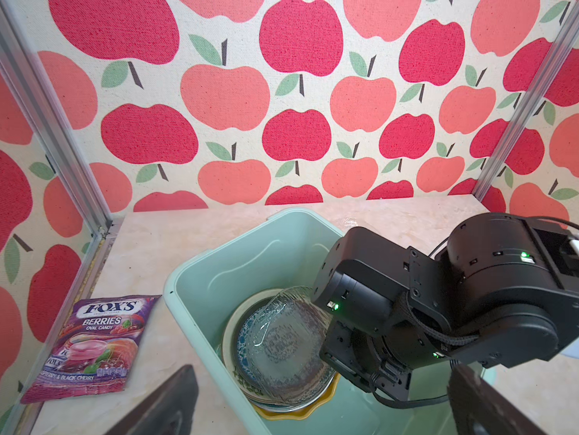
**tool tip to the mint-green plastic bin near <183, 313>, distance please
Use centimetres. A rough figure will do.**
26 cm.

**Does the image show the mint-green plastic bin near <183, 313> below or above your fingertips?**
Above.

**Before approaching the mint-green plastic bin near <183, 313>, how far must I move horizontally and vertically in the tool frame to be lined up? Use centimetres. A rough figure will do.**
Left by 16 cm, then down by 13 cm.

